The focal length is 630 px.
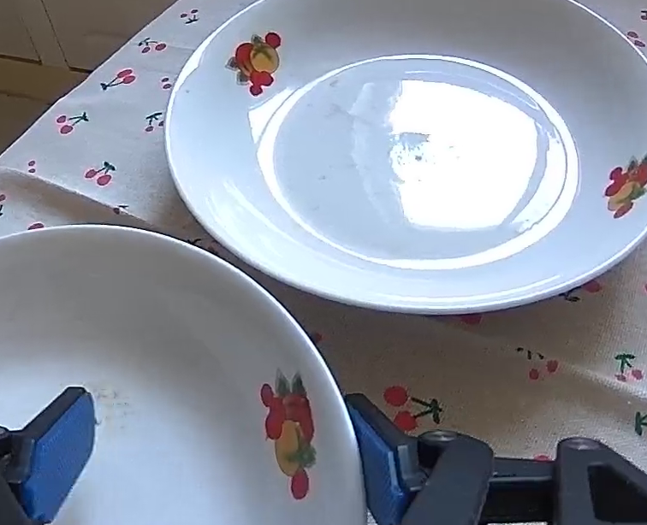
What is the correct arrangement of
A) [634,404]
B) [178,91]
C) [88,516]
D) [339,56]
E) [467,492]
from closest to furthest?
[467,492] → [88,516] → [634,404] → [178,91] → [339,56]

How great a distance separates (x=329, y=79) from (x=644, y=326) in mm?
163

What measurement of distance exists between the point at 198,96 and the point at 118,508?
14.9cm

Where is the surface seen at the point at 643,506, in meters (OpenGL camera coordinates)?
(0.046, -0.033, -0.077)

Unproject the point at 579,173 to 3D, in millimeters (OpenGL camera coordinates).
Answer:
(97, 33, -224)

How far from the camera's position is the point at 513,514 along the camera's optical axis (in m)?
0.09

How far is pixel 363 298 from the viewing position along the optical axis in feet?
0.52

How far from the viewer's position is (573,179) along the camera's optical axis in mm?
223

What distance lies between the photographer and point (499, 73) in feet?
0.86

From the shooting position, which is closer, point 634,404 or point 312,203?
point 634,404

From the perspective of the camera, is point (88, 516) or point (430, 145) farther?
point (430, 145)

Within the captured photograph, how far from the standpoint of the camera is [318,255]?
8.06 inches

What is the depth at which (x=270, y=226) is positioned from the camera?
20.4cm

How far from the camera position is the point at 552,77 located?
247 millimetres

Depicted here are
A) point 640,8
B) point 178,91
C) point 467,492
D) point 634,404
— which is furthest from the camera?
point 640,8

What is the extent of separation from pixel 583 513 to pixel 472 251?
0.14 m

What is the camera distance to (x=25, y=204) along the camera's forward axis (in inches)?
9.57

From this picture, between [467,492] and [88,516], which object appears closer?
[467,492]

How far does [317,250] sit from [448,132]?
0.08 m

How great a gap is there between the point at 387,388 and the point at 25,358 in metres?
0.10

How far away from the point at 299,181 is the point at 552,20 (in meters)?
0.13

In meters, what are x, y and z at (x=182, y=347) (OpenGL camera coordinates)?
(-0.035, -0.022, -0.158)

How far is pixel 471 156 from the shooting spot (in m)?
0.23
